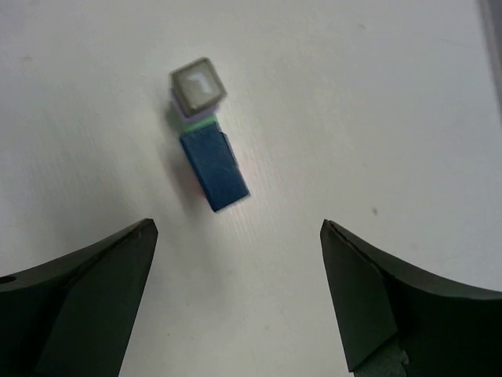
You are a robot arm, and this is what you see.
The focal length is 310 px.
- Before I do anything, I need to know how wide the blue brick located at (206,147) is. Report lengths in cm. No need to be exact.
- 3cm.
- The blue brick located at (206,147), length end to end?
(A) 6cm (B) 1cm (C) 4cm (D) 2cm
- A
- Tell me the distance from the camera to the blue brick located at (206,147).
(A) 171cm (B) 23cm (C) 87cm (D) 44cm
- B
